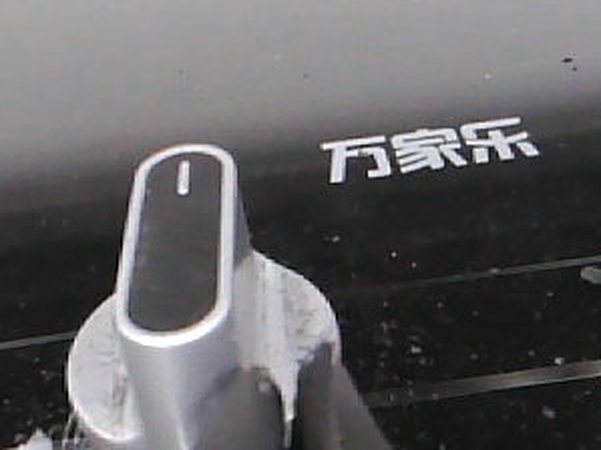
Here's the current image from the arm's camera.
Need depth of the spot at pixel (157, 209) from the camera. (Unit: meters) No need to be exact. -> Approx. 0.15 meters.
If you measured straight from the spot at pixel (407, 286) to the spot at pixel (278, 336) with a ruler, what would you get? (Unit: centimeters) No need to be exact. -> Approx. 4 centimeters.
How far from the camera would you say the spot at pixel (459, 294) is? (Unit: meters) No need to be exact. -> Approx. 0.19 meters.
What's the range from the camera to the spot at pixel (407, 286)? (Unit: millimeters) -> Approx. 190 millimeters.
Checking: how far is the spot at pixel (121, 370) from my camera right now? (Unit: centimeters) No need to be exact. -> Approx. 15 centimeters.
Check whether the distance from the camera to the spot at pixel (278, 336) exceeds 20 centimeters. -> Nope.
